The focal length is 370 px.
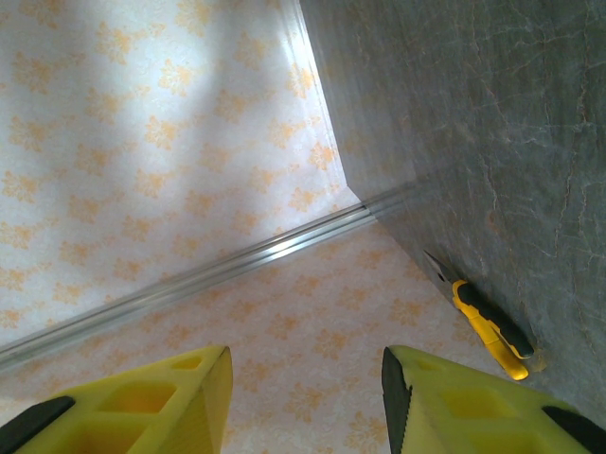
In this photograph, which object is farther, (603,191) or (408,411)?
(603,191)

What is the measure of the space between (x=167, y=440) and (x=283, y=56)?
62.6 cm

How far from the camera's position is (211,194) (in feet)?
2.267

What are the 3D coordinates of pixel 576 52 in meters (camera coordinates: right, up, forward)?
(0.129, 0.082, 0.172)

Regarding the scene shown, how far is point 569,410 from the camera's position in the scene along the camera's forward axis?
6.1 cm

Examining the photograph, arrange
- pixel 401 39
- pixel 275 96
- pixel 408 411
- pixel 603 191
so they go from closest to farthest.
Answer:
pixel 408 411 < pixel 603 191 < pixel 401 39 < pixel 275 96

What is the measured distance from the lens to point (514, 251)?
28.0 centimetres

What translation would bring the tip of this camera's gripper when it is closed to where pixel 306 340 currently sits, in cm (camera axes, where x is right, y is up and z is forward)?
(1.1, -13.9, 47.8)

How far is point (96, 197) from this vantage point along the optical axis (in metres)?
0.643

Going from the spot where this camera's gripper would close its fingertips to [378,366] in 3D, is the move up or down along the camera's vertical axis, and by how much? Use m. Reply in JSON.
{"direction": "down", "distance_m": 0.153}

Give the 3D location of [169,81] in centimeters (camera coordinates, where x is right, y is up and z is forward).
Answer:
(-20.2, 23.0, 58.3)

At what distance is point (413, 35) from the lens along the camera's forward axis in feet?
0.976

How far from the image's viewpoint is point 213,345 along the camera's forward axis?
0.621 metres

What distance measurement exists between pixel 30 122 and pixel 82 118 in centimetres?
7.4

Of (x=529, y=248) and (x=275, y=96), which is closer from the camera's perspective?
(x=529, y=248)

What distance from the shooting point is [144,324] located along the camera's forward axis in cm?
71.4

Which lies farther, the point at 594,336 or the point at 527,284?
the point at 527,284

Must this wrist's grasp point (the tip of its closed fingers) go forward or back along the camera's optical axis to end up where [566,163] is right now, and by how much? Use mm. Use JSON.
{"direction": "forward", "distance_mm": 108}

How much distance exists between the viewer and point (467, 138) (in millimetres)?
282

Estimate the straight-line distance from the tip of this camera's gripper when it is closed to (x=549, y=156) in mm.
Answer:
200

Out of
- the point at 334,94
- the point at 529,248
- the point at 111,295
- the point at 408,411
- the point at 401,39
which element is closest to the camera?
the point at 408,411

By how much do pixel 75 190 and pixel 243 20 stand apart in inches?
15.58

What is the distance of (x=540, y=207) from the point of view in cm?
23.4

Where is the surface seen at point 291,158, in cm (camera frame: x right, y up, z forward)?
(-1.3, 12.9, 69.3)

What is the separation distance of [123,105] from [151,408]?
61.2 cm

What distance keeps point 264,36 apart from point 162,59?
16.1cm

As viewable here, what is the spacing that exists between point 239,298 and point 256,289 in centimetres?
3.5
